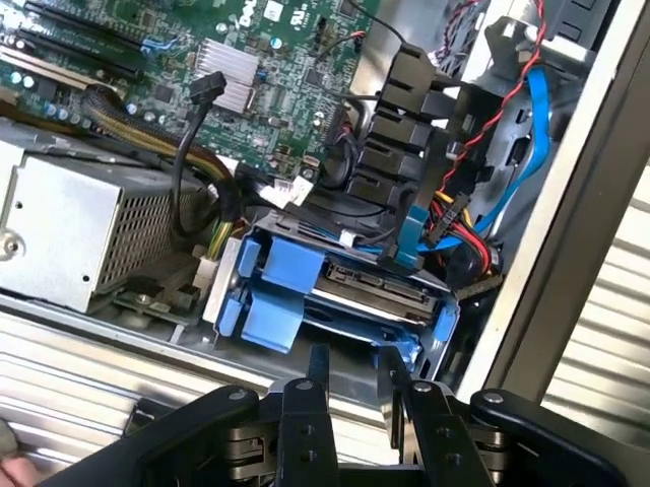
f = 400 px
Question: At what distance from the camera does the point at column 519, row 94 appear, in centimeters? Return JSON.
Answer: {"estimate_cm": 24.6}

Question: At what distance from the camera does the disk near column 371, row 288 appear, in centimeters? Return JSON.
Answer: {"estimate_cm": 20.7}

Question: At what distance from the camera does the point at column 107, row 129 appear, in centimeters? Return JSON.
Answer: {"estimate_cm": 23.5}

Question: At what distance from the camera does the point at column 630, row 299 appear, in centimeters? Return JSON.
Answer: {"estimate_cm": 36.8}

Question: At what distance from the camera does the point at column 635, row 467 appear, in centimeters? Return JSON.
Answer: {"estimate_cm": 7.6}

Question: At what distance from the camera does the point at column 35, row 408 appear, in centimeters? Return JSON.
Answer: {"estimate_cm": 36.9}

